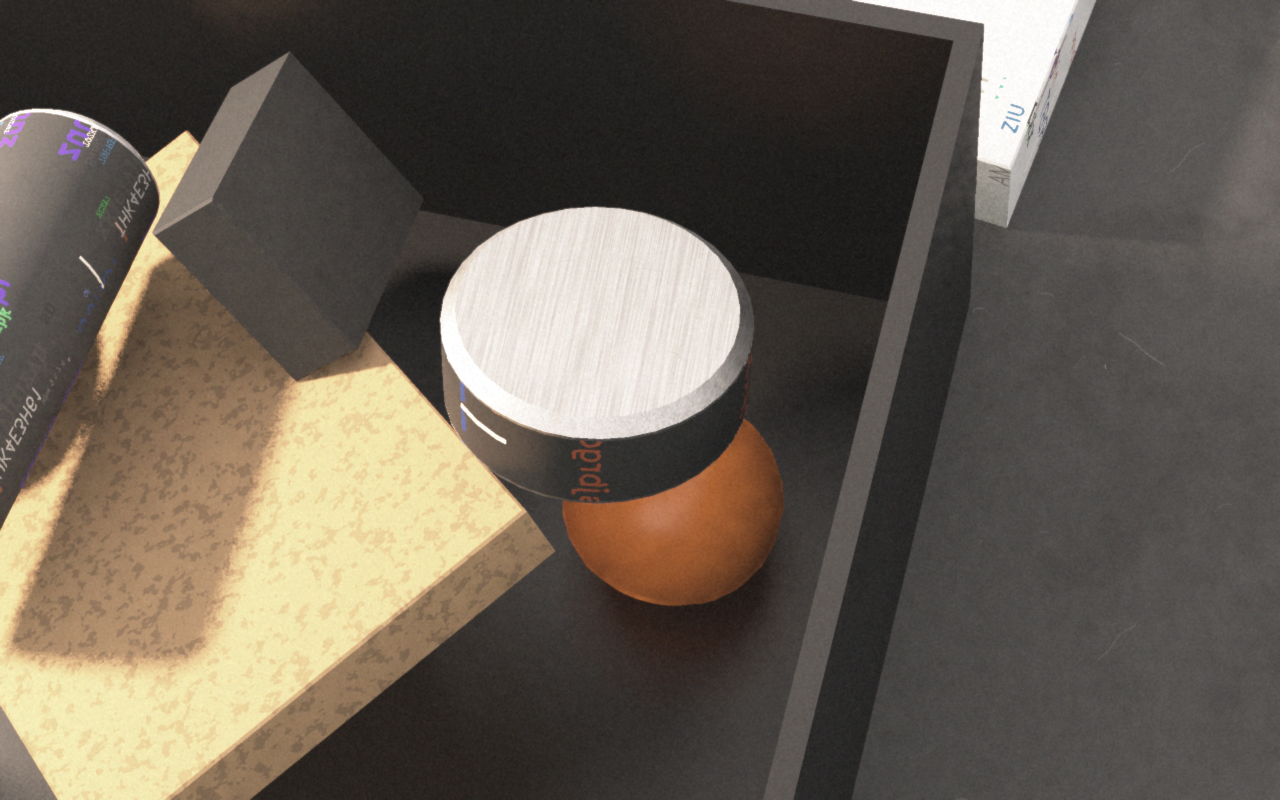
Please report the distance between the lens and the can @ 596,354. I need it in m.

0.758 meters

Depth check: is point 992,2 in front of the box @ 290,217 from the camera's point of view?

no

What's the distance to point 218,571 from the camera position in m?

0.786 meters

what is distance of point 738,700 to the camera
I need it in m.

0.887 meters

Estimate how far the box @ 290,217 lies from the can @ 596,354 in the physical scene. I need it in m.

0.106 meters

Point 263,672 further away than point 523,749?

no

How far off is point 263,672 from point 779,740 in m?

0.145 meters

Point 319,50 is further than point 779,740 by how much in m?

0.180 meters

